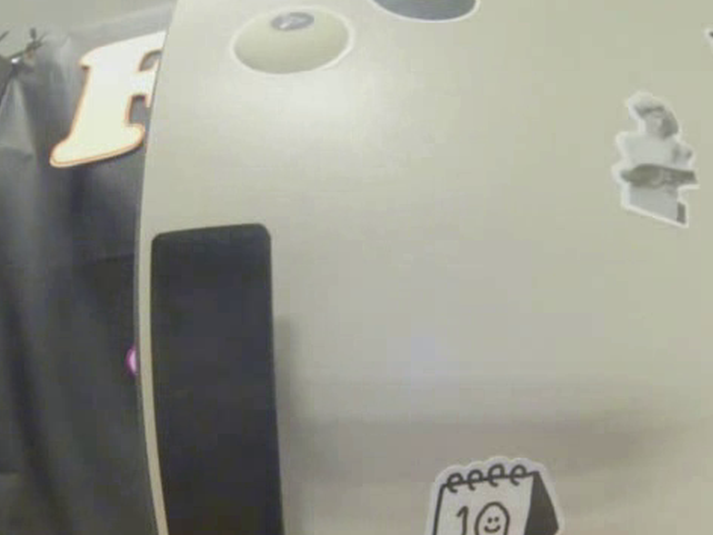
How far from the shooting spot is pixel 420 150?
16.7 centimetres

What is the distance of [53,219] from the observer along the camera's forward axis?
0.760m

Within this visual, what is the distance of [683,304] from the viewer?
0.508ft

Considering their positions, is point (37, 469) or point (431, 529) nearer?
point (431, 529)

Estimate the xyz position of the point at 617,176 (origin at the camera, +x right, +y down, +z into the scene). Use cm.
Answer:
(9.6, -4.6, 16.8)

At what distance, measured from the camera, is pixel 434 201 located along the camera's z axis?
161 millimetres

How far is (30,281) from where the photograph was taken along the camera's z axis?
2.389ft

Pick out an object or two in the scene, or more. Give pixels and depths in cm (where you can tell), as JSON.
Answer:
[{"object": "calendar sticker", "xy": [491, 516]}, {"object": "pale grey cabinet door", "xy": [520, 327], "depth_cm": 15.0}, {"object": "tall black handle strip", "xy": [219, 449]}]

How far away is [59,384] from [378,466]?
74.5 cm

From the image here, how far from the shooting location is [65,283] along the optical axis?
730mm

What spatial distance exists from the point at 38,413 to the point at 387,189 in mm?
788

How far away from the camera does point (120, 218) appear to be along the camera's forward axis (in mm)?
761

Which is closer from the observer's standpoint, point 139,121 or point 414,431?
point 414,431

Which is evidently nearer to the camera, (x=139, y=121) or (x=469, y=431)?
(x=469, y=431)

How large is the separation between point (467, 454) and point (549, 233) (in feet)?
0.287

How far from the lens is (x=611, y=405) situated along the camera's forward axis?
143 millimetres

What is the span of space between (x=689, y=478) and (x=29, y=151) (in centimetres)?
106.7

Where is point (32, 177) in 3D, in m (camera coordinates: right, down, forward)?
(-0.592, -0.238, 0.783)
